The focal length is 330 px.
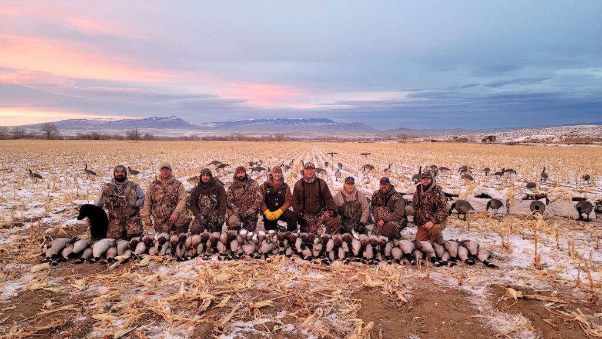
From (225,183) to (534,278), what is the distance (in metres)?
11.2

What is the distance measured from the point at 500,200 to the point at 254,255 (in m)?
6.92

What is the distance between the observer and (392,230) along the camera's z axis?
7.05 m

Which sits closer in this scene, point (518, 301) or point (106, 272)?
point (518, 301)

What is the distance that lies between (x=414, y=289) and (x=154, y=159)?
2593 centimetres

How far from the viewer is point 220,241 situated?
251 inches

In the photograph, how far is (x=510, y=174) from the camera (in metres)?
16.6

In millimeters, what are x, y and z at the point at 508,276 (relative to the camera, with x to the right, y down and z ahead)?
(3428, 1770, 5391)

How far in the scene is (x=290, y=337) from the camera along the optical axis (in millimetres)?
3875

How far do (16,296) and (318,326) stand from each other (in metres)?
4.36

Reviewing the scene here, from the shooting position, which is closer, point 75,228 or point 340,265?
point 340,265

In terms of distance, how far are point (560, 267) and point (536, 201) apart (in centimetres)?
362

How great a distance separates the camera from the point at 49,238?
702 centimetres

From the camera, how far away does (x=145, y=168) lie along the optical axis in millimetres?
20172

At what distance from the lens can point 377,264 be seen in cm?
594

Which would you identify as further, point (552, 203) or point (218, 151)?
point (218, 151)

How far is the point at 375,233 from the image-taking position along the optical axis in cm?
731

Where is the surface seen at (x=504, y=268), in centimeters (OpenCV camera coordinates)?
(356, 173, 571)

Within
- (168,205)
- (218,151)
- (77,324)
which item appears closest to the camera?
(77,324)

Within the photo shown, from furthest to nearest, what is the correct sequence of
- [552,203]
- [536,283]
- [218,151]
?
[218,151], [552,203], [536,283]

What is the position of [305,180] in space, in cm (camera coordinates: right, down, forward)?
(10, 26, 755)

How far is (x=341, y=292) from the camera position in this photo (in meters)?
4.86

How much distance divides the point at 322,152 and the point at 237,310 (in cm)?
3431
